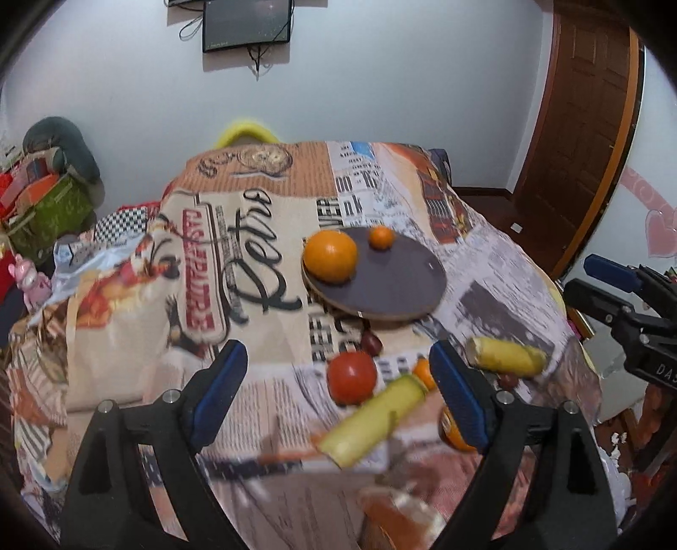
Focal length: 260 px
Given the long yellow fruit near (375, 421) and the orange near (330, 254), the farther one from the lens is the orange.
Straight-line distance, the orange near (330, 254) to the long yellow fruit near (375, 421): 18 centimetres.
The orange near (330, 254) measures 6 centimetres across.
